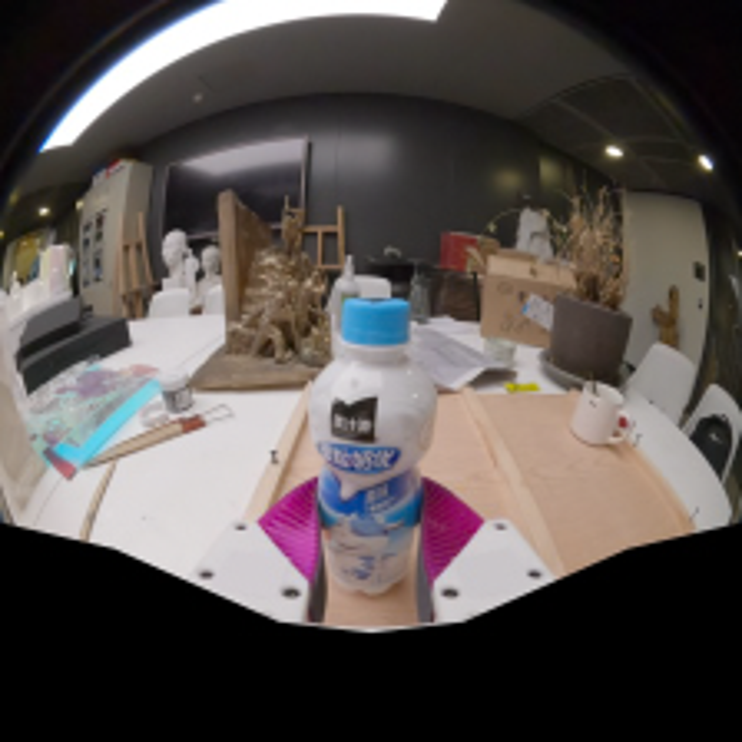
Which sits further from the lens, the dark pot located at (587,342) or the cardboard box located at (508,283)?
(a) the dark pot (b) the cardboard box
(b)

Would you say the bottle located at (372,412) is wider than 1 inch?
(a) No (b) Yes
(b)

